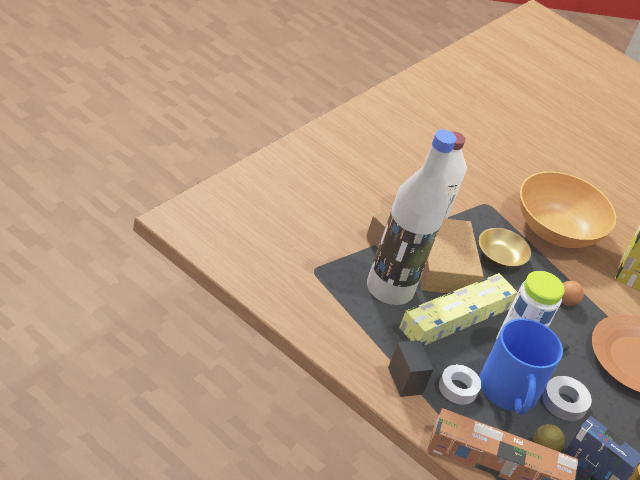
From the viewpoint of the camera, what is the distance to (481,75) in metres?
2.283

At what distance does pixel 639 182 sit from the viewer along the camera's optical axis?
213.5 cm

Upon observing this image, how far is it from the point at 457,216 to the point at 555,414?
419 millimetres

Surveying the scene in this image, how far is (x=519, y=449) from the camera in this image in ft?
5.113

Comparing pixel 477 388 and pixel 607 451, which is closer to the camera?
pixel 607 451

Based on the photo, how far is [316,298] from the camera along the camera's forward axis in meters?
1.739

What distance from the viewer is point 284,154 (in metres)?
1.971

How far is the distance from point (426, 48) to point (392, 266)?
2.469m

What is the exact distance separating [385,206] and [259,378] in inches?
39.61

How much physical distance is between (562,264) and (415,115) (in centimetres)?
41.4

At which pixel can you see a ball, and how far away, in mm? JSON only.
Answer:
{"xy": [550, 437], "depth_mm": 1586}

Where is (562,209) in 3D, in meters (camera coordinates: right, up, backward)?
(0.422, 0.053, -2.013)

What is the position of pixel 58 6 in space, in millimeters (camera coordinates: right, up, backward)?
(-852, 761, -3769)

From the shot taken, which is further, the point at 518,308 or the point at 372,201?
the point at 372,201

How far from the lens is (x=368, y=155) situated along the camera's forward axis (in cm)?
201.9

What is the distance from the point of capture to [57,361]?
272.4 centimetres

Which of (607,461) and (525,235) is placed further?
(525,235)

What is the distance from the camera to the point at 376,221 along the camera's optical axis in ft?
6.004
